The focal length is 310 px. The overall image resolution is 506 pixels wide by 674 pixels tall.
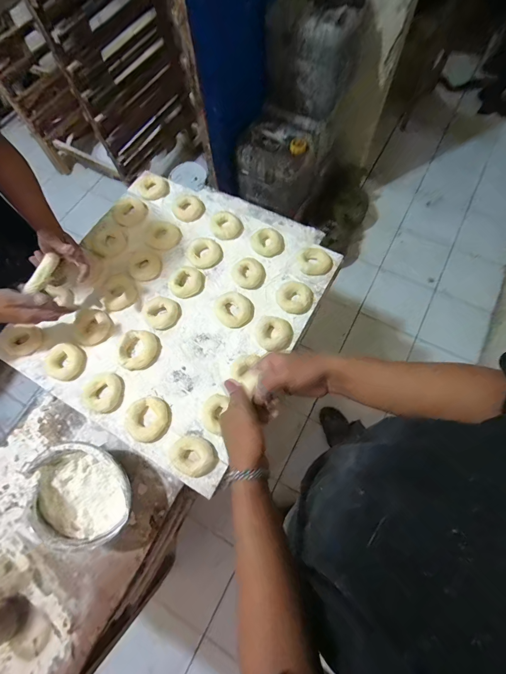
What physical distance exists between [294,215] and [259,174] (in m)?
0.304

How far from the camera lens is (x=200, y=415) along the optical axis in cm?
60.8

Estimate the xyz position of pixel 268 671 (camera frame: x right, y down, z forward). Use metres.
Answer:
(0.015, 0.324, 0.303)

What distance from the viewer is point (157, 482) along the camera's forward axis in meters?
0.637

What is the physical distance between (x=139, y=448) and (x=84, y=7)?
2.484 metres

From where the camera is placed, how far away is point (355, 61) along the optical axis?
122.2 centimetres

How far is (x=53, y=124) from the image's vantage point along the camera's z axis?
2.025 m

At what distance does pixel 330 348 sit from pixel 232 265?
1.089m

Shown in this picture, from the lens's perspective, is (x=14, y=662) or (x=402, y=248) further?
(x=402, y=248)

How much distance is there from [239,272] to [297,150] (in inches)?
33.68

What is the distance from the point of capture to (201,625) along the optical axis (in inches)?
48.82

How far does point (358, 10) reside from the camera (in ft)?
3.527

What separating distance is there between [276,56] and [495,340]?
1.622 m

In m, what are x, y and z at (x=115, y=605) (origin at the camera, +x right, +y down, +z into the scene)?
(-0.253, 0.492, 0.573)

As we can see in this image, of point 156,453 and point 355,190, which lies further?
point 355,190

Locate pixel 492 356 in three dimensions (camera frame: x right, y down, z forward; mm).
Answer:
(1217, 98, 1587)

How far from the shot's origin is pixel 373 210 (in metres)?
1.862

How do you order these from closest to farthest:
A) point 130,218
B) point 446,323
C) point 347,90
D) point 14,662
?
point 14,662 → point 130,218 → point 347,90 → point 446,323

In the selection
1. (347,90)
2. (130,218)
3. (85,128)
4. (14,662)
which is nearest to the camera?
(14,662)

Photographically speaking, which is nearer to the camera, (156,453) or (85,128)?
(156,453)

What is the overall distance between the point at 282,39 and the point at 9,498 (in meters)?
1.590

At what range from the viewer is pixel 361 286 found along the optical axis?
171.0 cm

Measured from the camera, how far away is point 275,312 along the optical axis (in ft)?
2.214
